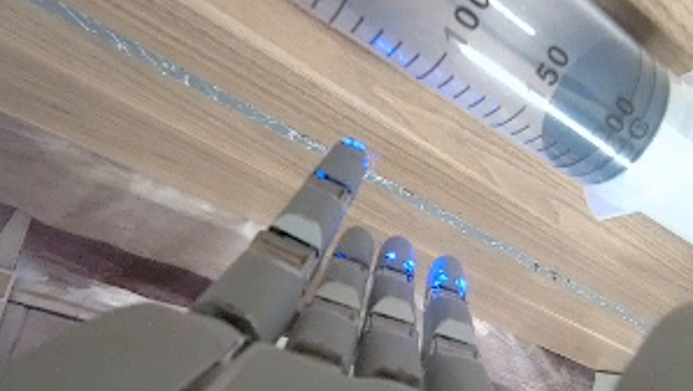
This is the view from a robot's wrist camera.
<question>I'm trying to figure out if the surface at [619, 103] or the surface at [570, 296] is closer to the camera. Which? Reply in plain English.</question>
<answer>The surface at [619, 103], it seems.</answer>
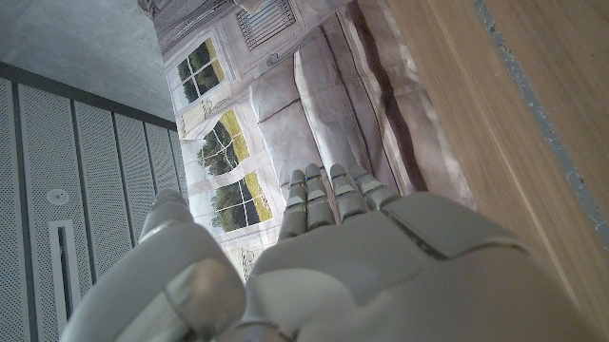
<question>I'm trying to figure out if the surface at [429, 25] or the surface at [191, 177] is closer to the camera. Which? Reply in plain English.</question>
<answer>The surface at [429, 25], it seems.</answer>
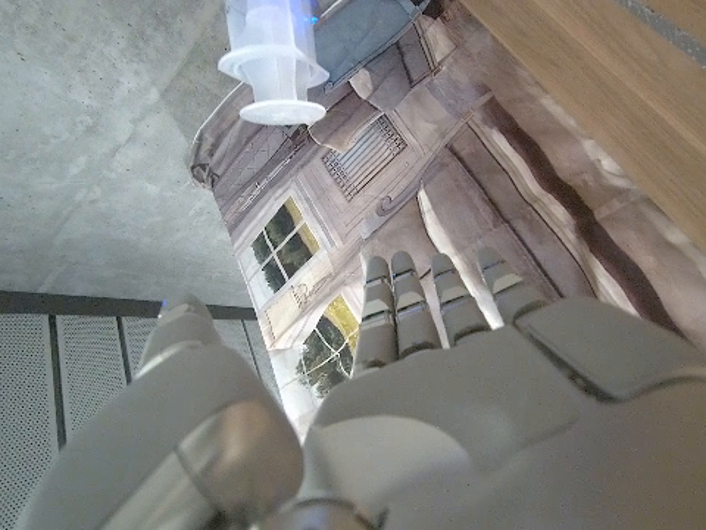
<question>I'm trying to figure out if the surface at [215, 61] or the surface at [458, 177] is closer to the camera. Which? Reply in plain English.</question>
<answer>The surface at [458, 177], it seems.</answer>
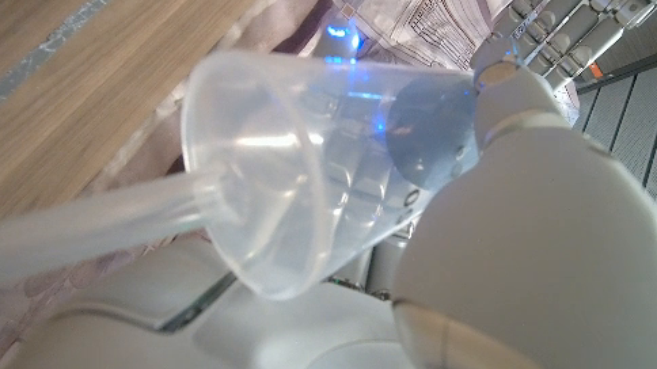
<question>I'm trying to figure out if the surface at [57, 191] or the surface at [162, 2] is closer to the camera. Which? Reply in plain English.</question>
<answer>The surface at [162, 2], it seems.</answer>
